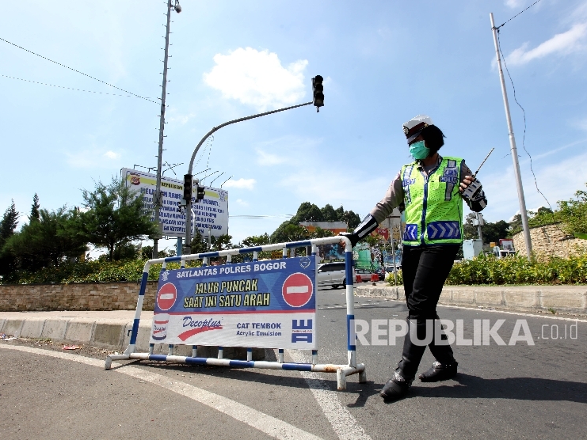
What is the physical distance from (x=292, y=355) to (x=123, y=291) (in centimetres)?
1065

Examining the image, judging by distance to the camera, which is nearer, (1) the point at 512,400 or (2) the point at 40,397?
(1) the point at 512,400

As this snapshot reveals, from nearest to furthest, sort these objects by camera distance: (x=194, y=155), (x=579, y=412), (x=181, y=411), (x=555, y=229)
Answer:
(x=579, y=412) → (x=181, y=411) → (x=194, y=155) → (x=555, y=229)

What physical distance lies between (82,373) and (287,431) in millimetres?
2643

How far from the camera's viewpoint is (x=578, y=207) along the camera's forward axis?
1664 cm

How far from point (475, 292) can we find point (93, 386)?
25.4ft

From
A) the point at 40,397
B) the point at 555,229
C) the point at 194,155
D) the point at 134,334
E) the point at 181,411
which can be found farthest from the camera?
the point at 555,229

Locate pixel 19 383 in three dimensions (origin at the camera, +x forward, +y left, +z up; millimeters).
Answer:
(3639, 2477, -1480)

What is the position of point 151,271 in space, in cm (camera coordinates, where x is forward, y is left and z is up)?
(1291, 458, -166)

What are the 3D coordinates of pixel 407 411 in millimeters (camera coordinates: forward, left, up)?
(2373, -689, -1155)

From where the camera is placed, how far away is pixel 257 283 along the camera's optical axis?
12.0ft

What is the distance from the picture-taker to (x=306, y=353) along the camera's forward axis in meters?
4.43

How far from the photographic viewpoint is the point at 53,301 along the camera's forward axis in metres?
14.2

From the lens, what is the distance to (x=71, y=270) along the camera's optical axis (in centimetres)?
1609

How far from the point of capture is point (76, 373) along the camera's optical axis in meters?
3.91

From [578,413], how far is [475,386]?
657 mm

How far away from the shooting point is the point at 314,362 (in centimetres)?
317

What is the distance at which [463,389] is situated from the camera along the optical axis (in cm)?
270

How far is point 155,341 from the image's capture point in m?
4.29

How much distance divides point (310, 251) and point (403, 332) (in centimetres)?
256

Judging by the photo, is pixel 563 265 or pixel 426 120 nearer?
pixel 426 120

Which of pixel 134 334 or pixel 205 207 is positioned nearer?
pixel 134 334

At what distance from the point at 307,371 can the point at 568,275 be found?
25.3 ft
